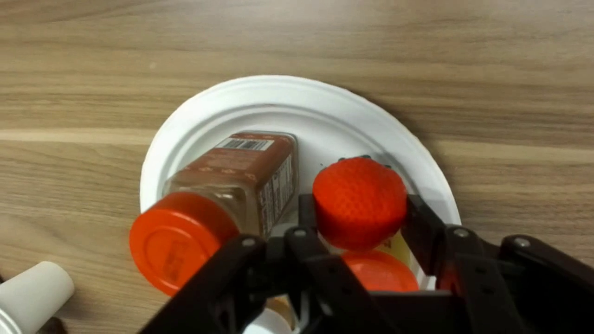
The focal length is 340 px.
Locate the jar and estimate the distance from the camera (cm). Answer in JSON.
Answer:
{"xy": [260, 162], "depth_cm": 16.9}

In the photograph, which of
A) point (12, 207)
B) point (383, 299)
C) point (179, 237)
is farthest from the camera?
point (12, 207)

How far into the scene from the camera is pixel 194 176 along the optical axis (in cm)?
15.1

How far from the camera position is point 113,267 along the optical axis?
0.312 meters

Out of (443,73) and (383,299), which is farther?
(443,73)

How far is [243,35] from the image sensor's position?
0.657ft

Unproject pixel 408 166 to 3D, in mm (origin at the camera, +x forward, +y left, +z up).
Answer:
(184, -59, 1)

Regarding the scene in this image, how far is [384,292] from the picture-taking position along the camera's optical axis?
0.100 metres

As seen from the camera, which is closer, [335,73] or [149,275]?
[149,275]

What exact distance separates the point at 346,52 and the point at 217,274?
140mm

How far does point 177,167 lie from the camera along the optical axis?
0.764ft

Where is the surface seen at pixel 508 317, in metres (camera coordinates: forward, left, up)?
(0.076, -0.047, -0.033)

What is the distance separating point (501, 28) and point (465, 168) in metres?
0.075

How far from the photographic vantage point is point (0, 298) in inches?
11.13

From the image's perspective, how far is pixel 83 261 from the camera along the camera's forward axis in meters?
0.320

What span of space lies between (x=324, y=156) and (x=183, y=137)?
90 millimetres

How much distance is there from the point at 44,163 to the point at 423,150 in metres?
0.296

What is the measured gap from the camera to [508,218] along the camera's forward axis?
20.1 centimetres

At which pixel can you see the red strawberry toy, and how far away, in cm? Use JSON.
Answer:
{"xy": [359, 194], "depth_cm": 15.0}
